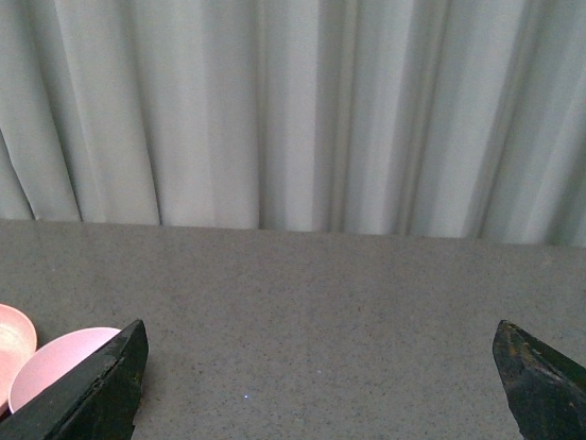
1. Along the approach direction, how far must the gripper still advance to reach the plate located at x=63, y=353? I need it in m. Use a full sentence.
The fingertips would draw even with the plate located at x=63, y=353 after a forward move of 0.243 metres.
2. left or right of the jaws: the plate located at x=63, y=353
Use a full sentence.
Relative to the end effector, the plate located at x=63, y=353 falls on the left.
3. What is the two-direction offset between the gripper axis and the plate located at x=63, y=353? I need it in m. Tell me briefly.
Shift 0.234 metres left and 0.258 metres down.
